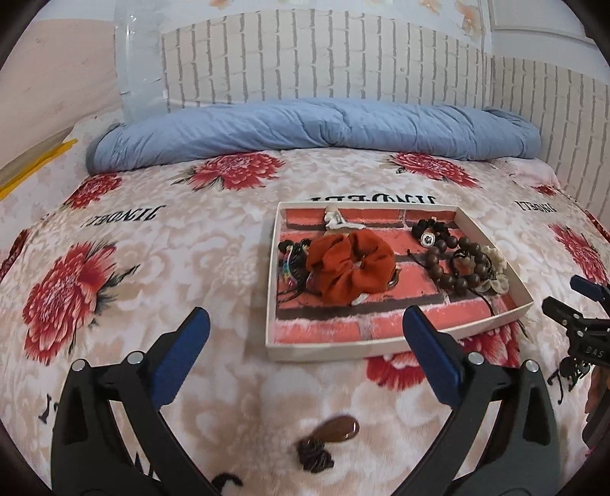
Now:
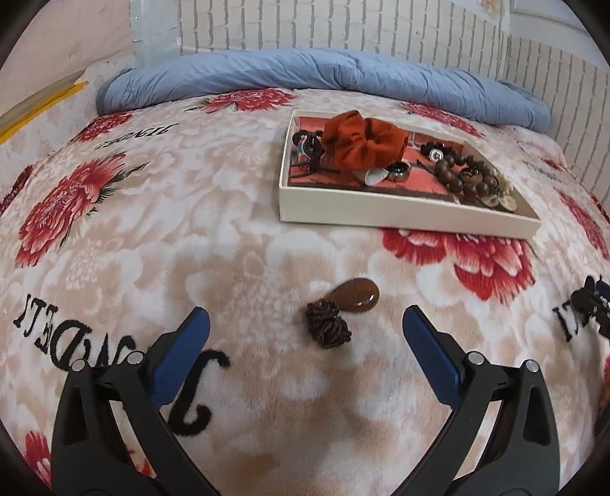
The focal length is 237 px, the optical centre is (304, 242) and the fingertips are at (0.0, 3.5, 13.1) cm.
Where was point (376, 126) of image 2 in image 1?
[363, 242]
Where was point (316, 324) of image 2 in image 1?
[306, 460]
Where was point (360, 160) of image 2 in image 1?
[346, 293]
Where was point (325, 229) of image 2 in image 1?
[312, 365]
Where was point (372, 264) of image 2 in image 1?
[355, 398]
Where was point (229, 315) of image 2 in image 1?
[237, 448]
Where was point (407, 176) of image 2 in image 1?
[396, 281]
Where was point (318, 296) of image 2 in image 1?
[308, 432]
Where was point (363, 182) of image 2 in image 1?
[350, 304]
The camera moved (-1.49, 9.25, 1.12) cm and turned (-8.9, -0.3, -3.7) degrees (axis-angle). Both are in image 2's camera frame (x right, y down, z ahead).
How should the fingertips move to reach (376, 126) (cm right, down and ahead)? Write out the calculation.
Same point in image 1: (363, 242)
Lens distortion: too large to triangulate
Depth ≈ 21.9 cm
Right of the camera ≈ 7.6 cm
Down from the camera ≈ -12.2 cm
From the fingertips = (right, down, depth) - fingertips = (7.6, -12.2, 21.9) - (0.0, 3.5, 13.1) = (7.6, -15.7, 8.8) cm
Would closing now pinch that exact spot? no
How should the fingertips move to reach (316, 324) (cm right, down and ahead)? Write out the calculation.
Same point in image 1: (306, 460)
Lens distortion: too large to triangulate
Depth ≈ 12.9 cm
Right of the camera = (x - centre x) · depth / focal length = (316 - 304) · 12.9 / 237 = 0.7 cm
Down from the camera = (y - centre y) · depth / focal length = (324 - 242) · 12.9 / 237 = 4.5 cm
From the fingertips = (right, down, depth) - fingertips = (0.7, 4.5, 12.9) - (0.0, 3.5, 13.1) = (0.7, 1.0, -0.2) cm
Would closing now pinch that exact spot? maybe
